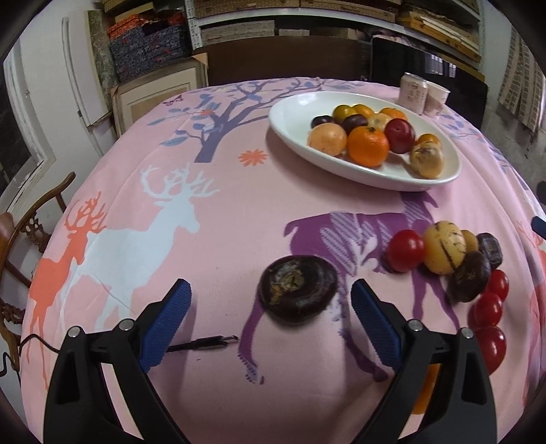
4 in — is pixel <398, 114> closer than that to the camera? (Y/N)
N
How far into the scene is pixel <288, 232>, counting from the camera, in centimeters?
approximately 16.3 cm
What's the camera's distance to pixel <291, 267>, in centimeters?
approximately 11.9 cm
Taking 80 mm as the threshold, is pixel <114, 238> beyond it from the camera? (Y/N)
Y
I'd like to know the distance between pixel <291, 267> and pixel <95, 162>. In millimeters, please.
approximately 1383 mm
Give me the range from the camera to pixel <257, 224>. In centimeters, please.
approximately 16.9 cm
